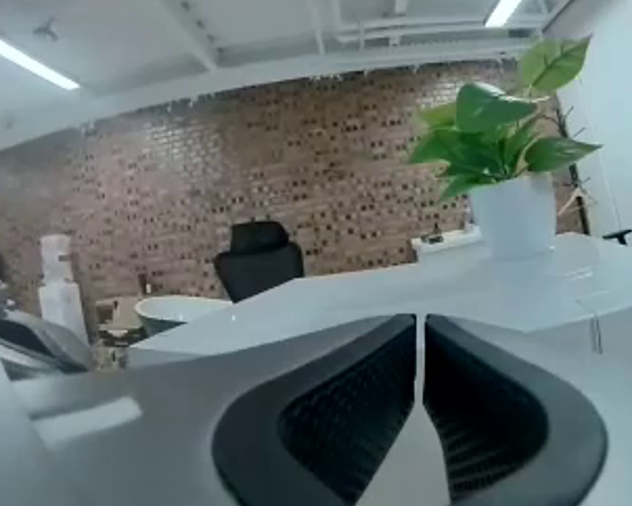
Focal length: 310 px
need distance the table located at (x=591, y=283) to the spot at pixel (x=327, y=101)
[meters] -> 2.90
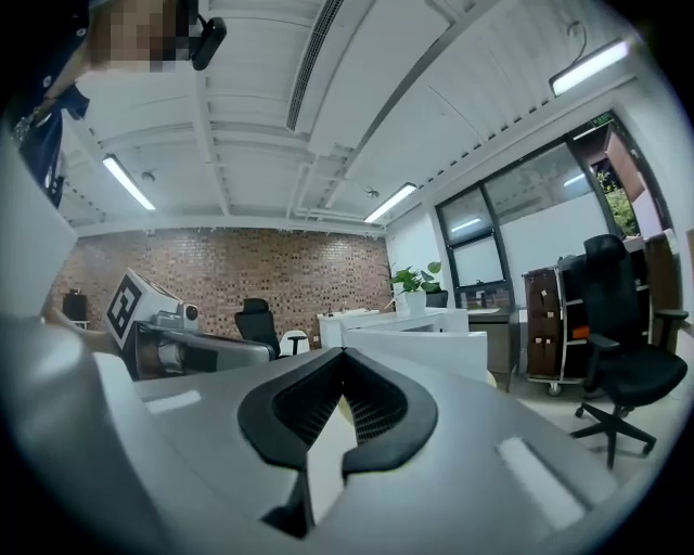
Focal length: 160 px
need distance the spot at pixel (x=219, y=213) to the spot at pixel (x=258, y=333)
[meters] -> 2.41
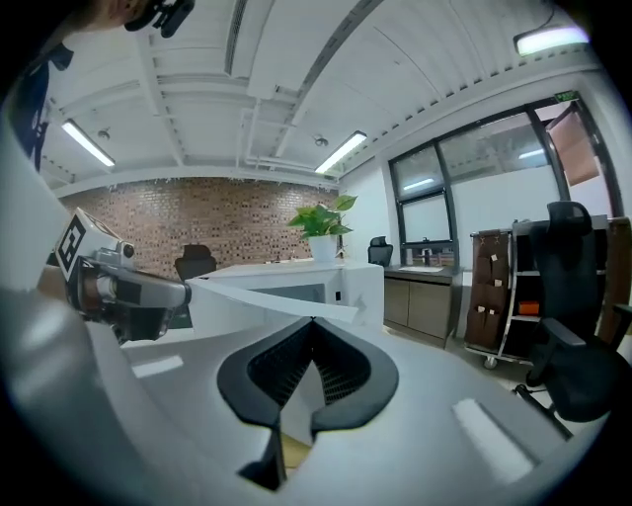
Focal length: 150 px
need distance the spot at pixel (x=379, y=262) to the microwave located at (x=295, y=281)
[meters] -> 2.29
